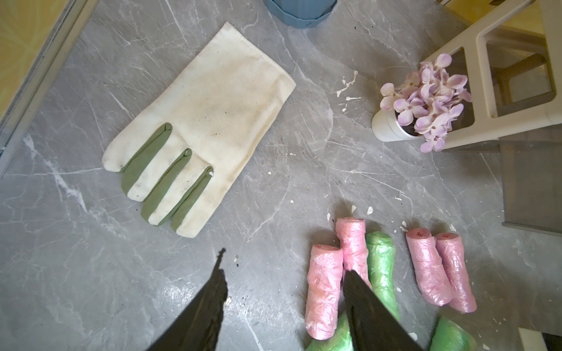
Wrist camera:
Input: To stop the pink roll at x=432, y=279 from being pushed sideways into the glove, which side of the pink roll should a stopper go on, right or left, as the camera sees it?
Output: left
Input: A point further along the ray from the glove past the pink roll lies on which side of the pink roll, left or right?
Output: right
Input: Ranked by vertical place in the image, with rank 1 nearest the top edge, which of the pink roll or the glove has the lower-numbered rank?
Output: the glove
